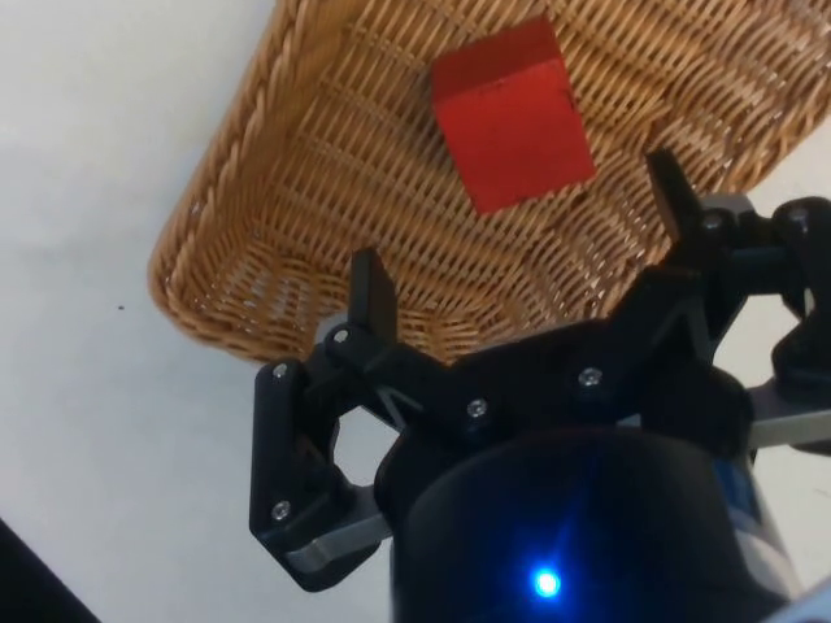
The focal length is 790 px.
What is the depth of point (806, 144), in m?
0.36
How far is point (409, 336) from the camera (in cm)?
40.0
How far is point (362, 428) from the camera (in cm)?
48.5
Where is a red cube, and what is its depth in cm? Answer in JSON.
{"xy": [503, 103], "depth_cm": 28.1}
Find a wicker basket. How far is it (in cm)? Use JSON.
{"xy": [327, 162], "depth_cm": 35.4}
